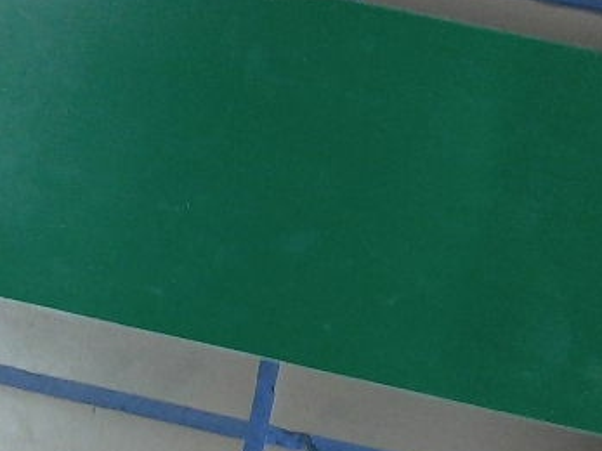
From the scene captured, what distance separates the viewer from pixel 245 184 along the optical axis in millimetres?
333

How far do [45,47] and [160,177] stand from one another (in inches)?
2.87

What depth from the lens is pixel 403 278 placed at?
0.335 m

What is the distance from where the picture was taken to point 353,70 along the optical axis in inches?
13.13

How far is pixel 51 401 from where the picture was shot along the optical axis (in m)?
0.401

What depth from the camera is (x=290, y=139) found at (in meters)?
0.334

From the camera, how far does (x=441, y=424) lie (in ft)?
1.336

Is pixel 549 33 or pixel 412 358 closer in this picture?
pixel 412 358

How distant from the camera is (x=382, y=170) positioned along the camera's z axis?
0.335 meters

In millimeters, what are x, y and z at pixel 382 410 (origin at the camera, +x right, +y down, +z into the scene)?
(41, 93, 406)

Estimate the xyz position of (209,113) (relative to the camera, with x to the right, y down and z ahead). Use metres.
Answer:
(-0.038, -0.047, 0.332)

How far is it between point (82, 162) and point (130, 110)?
30mm

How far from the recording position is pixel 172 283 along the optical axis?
33.0 centimetres

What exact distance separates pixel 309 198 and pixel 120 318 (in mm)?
93

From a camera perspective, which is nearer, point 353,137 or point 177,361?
point 353,137

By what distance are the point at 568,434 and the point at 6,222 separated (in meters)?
0.288

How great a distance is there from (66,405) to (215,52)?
197mm

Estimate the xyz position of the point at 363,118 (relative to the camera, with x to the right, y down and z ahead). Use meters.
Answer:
(0.025, -0.044, 0.334)

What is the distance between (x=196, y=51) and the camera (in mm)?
331

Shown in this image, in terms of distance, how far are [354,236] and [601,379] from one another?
0.115 meters

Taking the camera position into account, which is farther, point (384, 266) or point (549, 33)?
point (549, 33)
